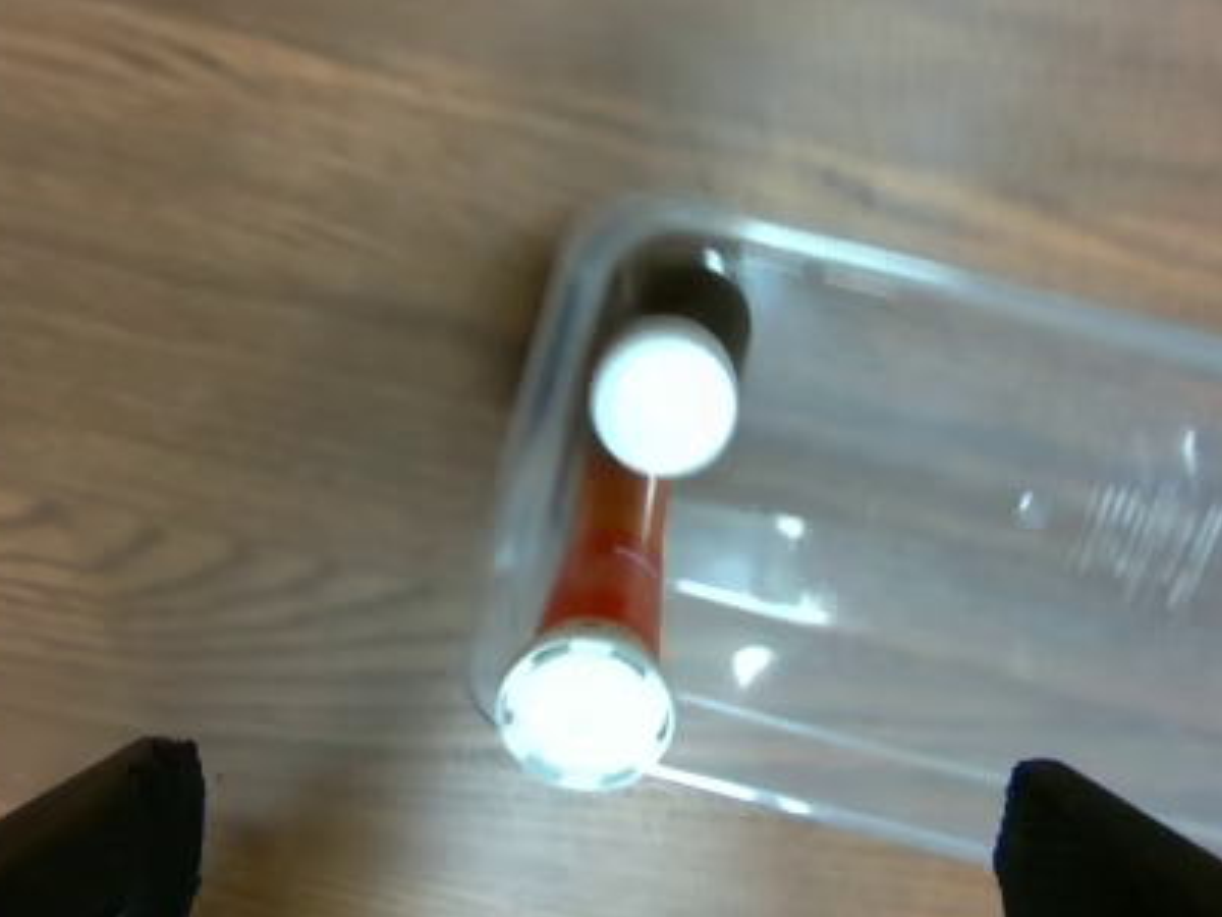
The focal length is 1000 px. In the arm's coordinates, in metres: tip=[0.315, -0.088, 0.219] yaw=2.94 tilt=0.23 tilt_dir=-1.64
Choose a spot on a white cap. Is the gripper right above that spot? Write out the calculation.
White cap: pixel (664, 377)
Spot straight below the gripper: (618, 391)
Gap right in the picture ≈ 0.010 m
Gap up in the picture ≈ 0.023 m
Picture right, in the arm's axes = (cos(yaw), sin(yaw)) = (cos(2.94), sin(2.94)) = (-0.980, 0.200)
Picture up, in the arm's axes = (-sin(yaw), cos(yaw)) = (-0.200, -0.980)
Move = gap right × picture right + gap up × picture up = 0.010 × (-0.980, 0.200) + 0.023 × (-0.200, -0.980) = (-0.014, -0.021) m
New position = tip + move = (0.315, -0.088) + (-0.014, -0.021) = (0.301, -0.109) m
Distance to move = √((-0.014)² + (-0.021)²) = 0.025 m
Lined up (within 0.02 m)? 0.025 ≥ 0.02, so no
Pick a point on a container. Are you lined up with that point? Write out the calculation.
Container: pixel (1092, 536)
Spot straight below the gripper: (618, 391)
Gap right in the picture ≈ 0.153 m
Gap up in the picture ≈ -0.045 m
Picture right, in the arm's axes = (cos(yaw), sin(yaw)) = (cos(2.94), sin(2.94)) = (-0.980, 0.200)
Picture up, in the arm's axes = (-sin(yaw), cos(yaw)) = (-0.200, -0.980)
Move = gap right × picture right + gap up × picture up = 0.153 × (-0.980, 0.200) + (-0.045) × (-0.200, -0.980) = (-0.141, 0.075) m
New position = tip + move = (0.315, -0.088) + (-0.141, 0.075) = (0.174, -0.013) m
Distance to move = √((-0.141)² + 0.075²) = 0.160 m
Lined up (within 0.02 m)? 0.160 ≥ 0.02, so no
